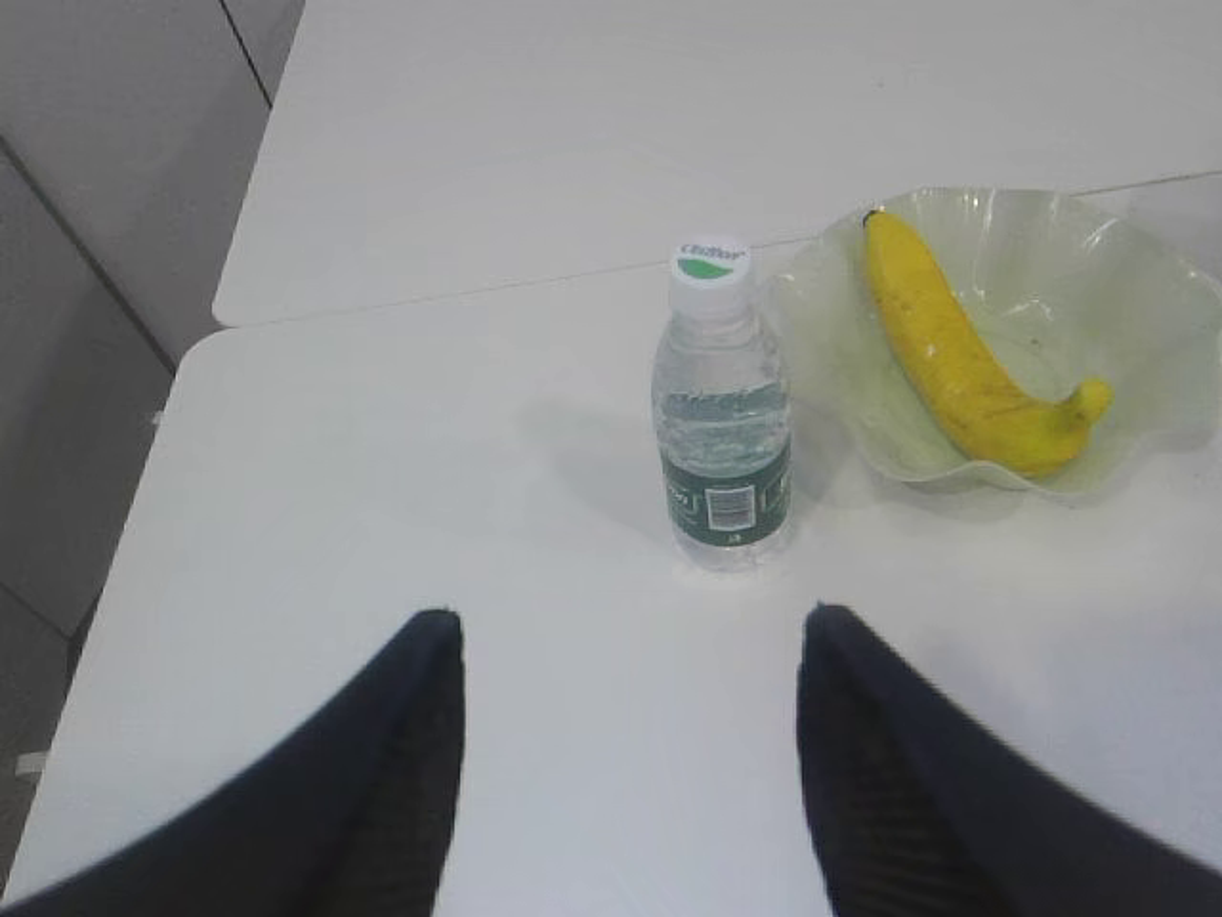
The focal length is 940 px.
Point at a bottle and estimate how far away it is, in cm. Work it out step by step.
Pixel: (718, 377)
Edge pixels: (653, 404), (787, 404)
Span in pixels = 787 - 653 = 134 px
True span: about 5.4 cm
Distance from the camera = focal length * true span / span in pixels = 940 * 5.4 / 134 = 37.9 cm
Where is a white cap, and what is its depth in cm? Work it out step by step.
Pixel: (711, 266)
Edge pixels: (711, 235), (711, 318)
Span in pixels = 318 - 235 = 83 px
True span: about 2.9 cm
Distance from the camera = focal length * true span / span in pixels = 940 * 2.9 / 83 = 32.8 cm
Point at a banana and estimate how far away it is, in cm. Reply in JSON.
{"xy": [990, 419], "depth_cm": 43.6}
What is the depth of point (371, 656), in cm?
44.9
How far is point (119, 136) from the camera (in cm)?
112.8
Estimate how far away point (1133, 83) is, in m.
0.648
